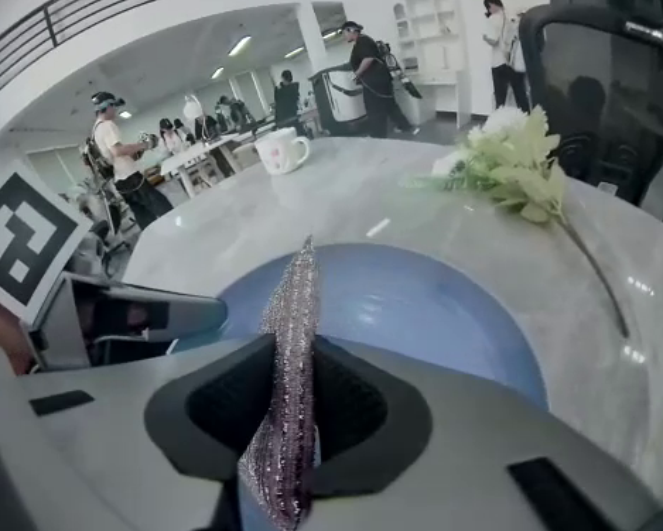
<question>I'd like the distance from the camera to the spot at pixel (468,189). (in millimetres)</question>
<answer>Around 275 mm.</answer>
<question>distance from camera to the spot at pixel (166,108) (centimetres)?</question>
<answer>Close to 257.8 cm.</answer>
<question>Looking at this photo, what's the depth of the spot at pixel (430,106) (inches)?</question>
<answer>Somewhere near 103.7 in.</answer>
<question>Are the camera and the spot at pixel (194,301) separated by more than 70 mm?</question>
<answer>Yes</answer>
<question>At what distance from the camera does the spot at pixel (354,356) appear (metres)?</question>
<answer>The depth is 0.089 m.</answer>
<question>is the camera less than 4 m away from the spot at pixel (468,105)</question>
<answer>Yes</answer>
